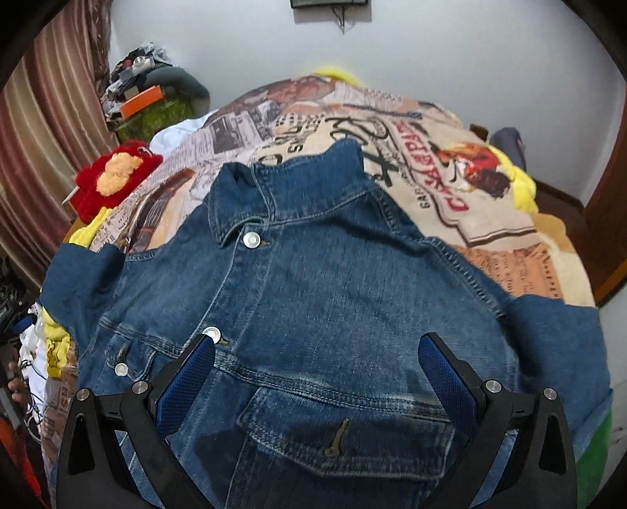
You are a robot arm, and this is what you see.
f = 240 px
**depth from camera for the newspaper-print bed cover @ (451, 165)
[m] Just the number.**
0.326

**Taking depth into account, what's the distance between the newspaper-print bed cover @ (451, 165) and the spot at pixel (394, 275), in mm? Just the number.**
267

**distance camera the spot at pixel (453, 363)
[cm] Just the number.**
7.8

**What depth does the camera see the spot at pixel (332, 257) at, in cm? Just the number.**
20.8

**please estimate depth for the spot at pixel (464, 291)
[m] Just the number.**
0.187

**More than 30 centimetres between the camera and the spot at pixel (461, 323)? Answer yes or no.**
No.

